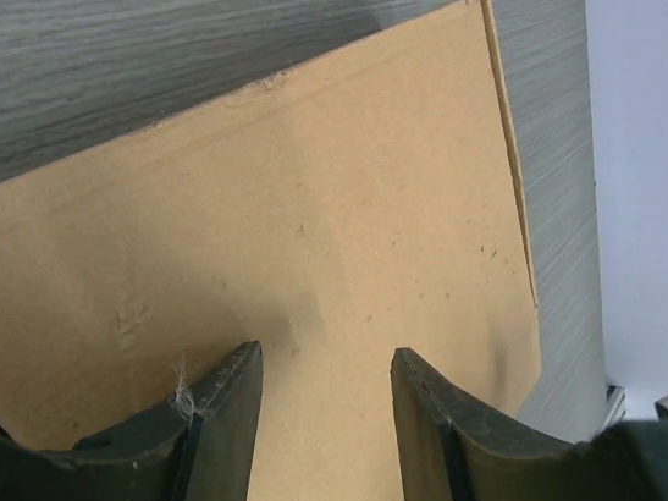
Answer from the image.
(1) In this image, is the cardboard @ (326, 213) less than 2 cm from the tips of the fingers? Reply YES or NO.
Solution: NO.
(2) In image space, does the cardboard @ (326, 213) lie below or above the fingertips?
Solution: Above.
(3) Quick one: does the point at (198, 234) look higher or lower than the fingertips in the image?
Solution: Higher.
